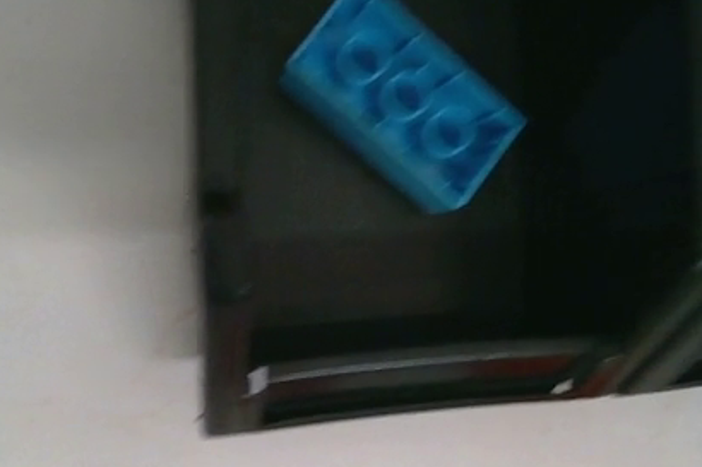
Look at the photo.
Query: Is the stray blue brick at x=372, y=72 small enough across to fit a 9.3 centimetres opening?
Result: Yes.
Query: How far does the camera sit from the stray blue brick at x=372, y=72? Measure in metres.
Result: About 0.19 metres.
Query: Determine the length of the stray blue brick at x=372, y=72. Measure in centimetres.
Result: About 6 centimetres.
